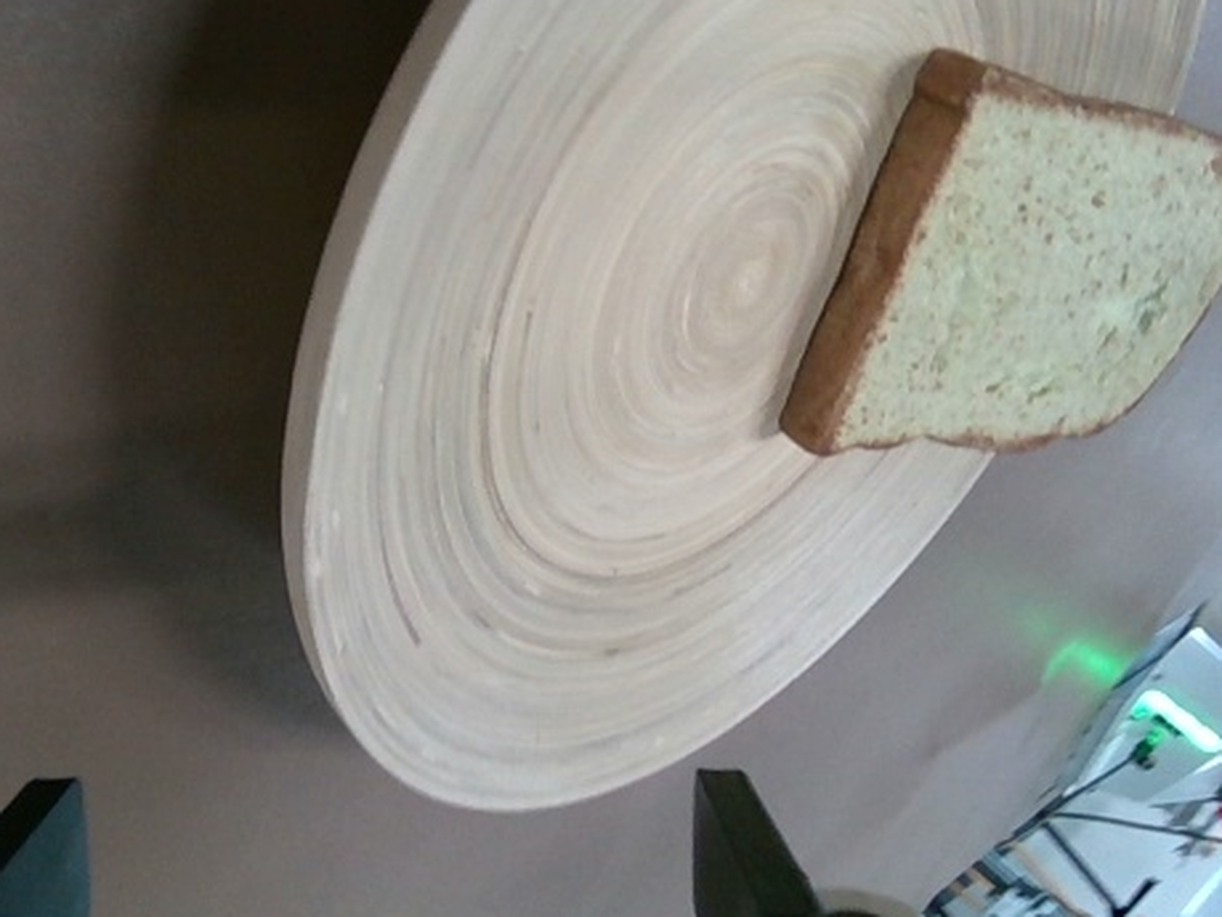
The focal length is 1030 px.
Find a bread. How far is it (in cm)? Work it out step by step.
Location: (1050, 235)
Endpoints: (964, 445), (1103, 102)
Size in pixels = √((1103 − 964)² + (445 − 102)²) = 370 px
Real size ≈ 10.8 cm
Depth = focal length × real size ÷ size in pixels = 1030 × 10.8 ÷ 370 = 30.1 cm
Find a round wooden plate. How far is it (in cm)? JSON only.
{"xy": [567, 554], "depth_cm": 27.5}
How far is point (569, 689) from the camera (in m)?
0.290
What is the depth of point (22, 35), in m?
0.152
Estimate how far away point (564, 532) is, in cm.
27.1
